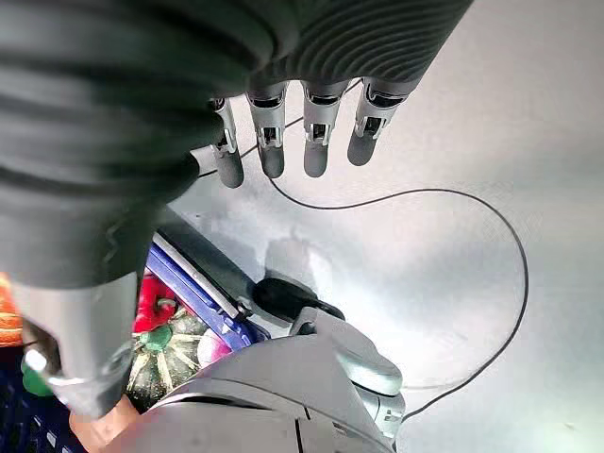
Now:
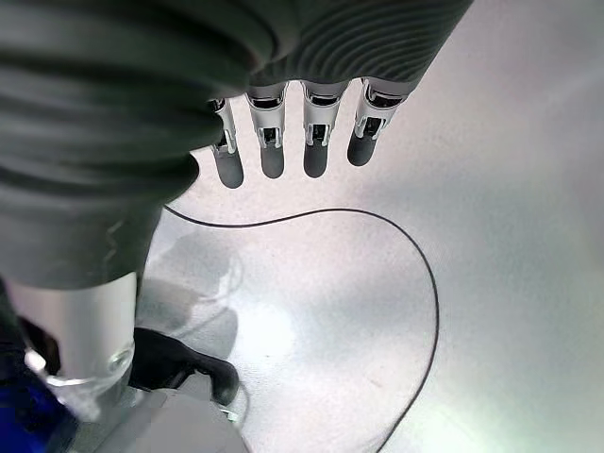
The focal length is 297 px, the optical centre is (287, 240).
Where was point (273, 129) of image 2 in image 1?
on the gripper
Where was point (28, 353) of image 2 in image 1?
on the gripper
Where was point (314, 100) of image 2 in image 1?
on the gripper
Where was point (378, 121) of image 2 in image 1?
on the gripper
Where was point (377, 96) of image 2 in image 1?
on the gripper
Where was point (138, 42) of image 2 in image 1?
on the gripper
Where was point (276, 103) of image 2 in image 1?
on the gripper
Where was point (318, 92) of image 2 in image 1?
on the gripper
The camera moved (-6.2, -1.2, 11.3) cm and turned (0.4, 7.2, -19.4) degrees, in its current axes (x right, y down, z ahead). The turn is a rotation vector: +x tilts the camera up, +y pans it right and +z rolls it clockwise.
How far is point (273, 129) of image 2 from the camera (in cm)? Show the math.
In image 1: it moves with the camera, so can't triangulate
Depth by eye ≈ 17.0 cm
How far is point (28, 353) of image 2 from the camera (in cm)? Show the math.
In image 1: it moves with the camera, so can't triangulate
Depth by eye ≈ 6.8 cm
